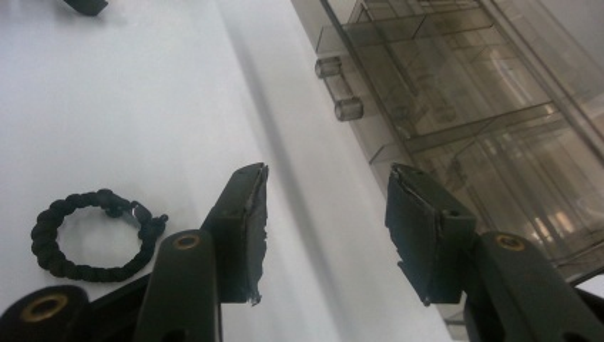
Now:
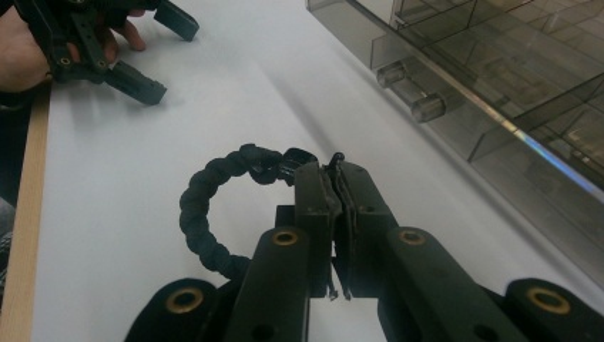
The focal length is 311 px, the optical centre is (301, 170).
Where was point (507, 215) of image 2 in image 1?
hidden
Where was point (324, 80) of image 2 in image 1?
[279, 42]
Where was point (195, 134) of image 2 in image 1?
[133, 64]
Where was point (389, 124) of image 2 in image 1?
[328, 104]
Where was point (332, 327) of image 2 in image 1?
hidden
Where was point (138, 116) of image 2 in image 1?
[69, 24]
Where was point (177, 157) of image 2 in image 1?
[108, 84]
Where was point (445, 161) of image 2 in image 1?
[365, 151]
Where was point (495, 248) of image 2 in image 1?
[381, 233]
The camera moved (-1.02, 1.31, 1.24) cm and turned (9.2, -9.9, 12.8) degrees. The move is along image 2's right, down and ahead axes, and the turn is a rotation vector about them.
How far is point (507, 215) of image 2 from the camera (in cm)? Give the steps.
In image 1: hidden, so can't triangulate
Estimated depth ≈ 18.4 cm
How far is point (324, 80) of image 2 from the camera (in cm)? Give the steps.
In image 1: (279, 42)
Lens distortion: small
Corrected for the turn = (279, 42) rotated by (-9.2, 9.9, -12.8) degrees = (311, 99)
Parallax in y = 99 - 80 = 19 px
Pixels from centre = 99 - 170 = -71 px
Depth = (focal length · move down - pixels from centre · move ahead) / parallax = (311 · 1.31 - (-71) · 1.24) / 19 = (407.41 - (-88.04)) / 19 = 495.45 / 19 = 26.1 cm
